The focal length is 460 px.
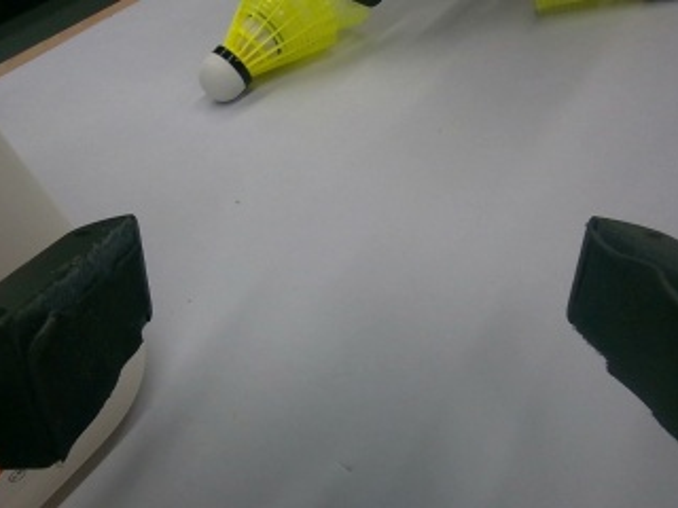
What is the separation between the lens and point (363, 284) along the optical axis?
0.543 feet

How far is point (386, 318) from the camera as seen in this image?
155 mm

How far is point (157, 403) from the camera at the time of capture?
0.146m

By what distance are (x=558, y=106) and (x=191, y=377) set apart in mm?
199

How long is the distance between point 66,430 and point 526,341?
12.3 cm

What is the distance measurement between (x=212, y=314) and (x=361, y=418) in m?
0.067

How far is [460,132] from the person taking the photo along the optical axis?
0.216 meters

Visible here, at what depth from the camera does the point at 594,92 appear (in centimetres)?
22.1

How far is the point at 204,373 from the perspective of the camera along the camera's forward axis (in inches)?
5.93

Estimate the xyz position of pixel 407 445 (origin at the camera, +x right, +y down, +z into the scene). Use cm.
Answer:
(1.9, 5.3, 12.7)

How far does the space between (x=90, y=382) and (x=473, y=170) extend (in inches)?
6.59

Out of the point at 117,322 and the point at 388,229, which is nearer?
the point at 117,322

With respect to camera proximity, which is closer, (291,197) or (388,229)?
(388,229)

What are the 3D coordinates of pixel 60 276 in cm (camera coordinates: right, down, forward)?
(-4.2, 0.3, 6.8)

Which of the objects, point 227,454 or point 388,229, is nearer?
point 227,454

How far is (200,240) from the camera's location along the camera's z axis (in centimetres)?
19.4

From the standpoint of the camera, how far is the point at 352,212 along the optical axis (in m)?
0.191

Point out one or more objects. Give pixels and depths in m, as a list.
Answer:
- held shuttlecock (274,34): 0.253 m
